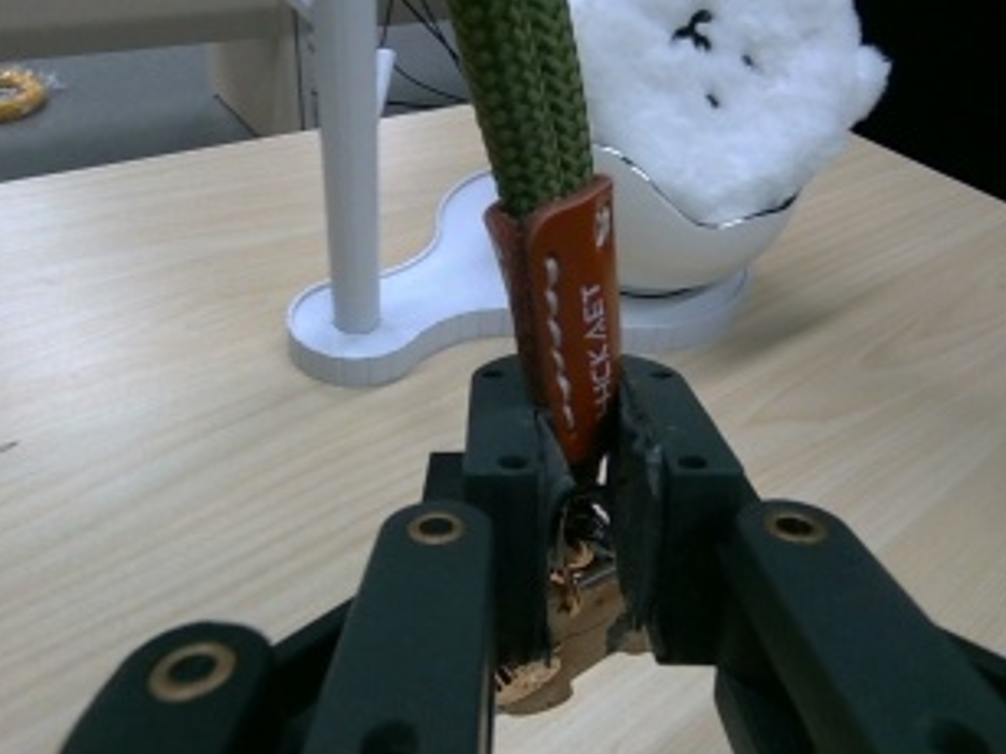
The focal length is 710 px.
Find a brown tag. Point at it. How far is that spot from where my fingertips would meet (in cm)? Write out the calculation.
Where the fingertips would meet: pixel (574, 411), depth ≈ 11.4 cm
Brown tag: pixel (555, 254), depth ≈ 7.6 cm
Ahead = object depth - fingertip depth = 7.6 - 11.4 = -3.8 cm
Right of the fingertips ≈ -0.5 cm
Down from the fingertips ≈ -1.9 cm
Total distance = √(ahead² + right² + down²) = √((-3.8)² + (-0.5)² + (-1.9)²) = 4.3 cm
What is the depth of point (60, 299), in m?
0.311
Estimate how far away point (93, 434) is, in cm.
25.6
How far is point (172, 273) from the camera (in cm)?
33.4
